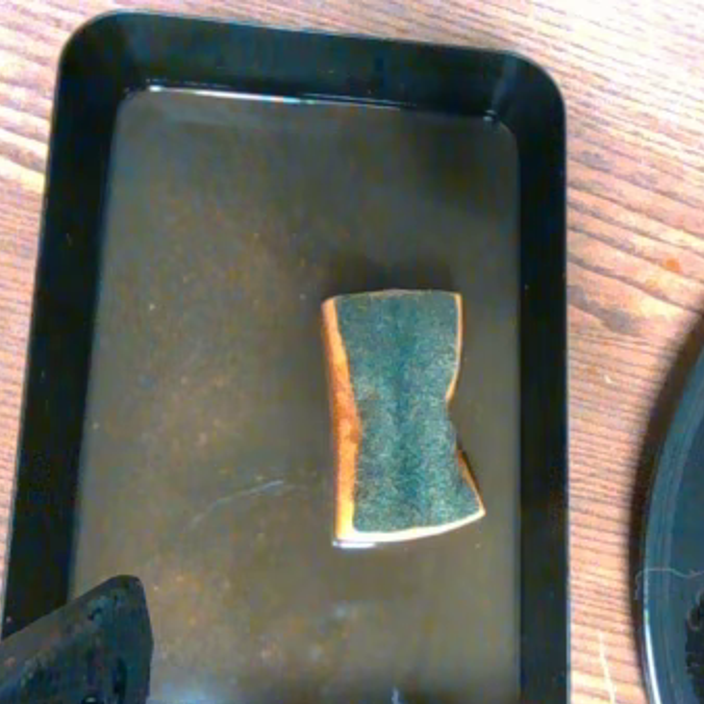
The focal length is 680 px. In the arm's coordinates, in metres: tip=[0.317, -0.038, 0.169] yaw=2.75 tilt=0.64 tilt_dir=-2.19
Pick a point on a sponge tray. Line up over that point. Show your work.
Sponge tray: at (92, 313)
Going straight down, the gripper lands at: (346, 536)
Error right in the picture ≈ -0.100 m
Error up in the picture ≈ 0.082 m
Picture right, in the arm's axes = (cos(yaw), sin(yaw)) = (cos(2.75), sin(2.75)) = (-0.924, 0.382)
Picture up, in the arm's axes = (-sin(yaw), cos(yaw)) = (-0.382, -0.924)
Move = error right × picture right + error up × picture up = -0.100 × (-0.924, 0.382) + 0.082 × (-0.382, -0.924) = (0.061, -0.114) m
Target = tip + move = (0.317, -0.038) + (0.061, -0.114) = (0.378, -0.152) m
Length of the move = √(0.061² + (-0.114)²) = 0.129 m
Lined up before moving (within 0.02 m)? 0.129 ≥ 0.02, so no
